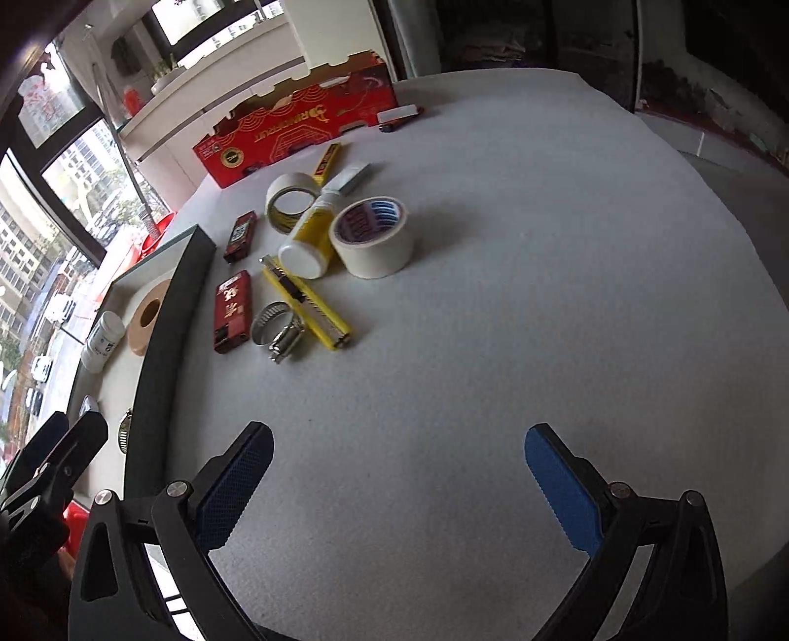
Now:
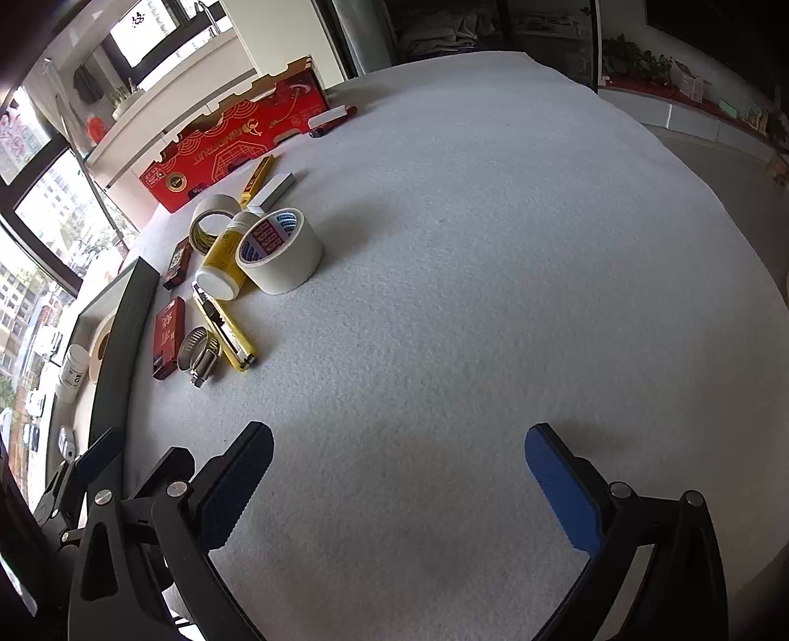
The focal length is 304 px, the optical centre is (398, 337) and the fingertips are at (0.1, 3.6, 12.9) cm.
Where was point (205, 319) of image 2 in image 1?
[284, 295]
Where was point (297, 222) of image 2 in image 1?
[397, 210]
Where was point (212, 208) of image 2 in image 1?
[295, 184]
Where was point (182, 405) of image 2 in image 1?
[251, 382]
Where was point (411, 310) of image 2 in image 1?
[511, 309]
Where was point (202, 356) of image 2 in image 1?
[285, 332]
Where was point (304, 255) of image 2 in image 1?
[402, 245]
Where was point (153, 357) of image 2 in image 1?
[214, 329]
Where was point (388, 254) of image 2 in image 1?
[484, 255]
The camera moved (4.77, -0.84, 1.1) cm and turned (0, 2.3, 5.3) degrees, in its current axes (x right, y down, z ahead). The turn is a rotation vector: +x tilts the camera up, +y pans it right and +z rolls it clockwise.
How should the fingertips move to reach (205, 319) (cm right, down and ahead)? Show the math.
Match in image 1: (284, 295)
Lens distortion: too large to triangulate
Estimated depth ≈ 18.5 cm
Right of the camera ≈ -13.7 cm
Down from the camera ≈ -1.3 cm
Offset = (right, down, depth) - fingertips = (-13.7, -1.3, 18.5) - (0.1, 3.6, 12.9) = (-13.8, -4.9, 5.6) cm
If I closed now, would that point be between the fingertips? no
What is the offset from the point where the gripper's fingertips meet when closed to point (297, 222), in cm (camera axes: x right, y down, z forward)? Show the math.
Match in image 1: (397, 210)
Lens distortion: too large to triangulate
Estimated depth ≈ 16.7 cm
Right of the camera ≈ -6.1 cm
Down from the camera ≈ -6.9 cm
Offset = (right, down, depth) - fingertips = (-6.1, -6.9, 16.7) - (0.1, 3.6, 12.9) = (-6.2, -10.5, 3.8) cm
If I closed now, would that point be between the fingertips? no
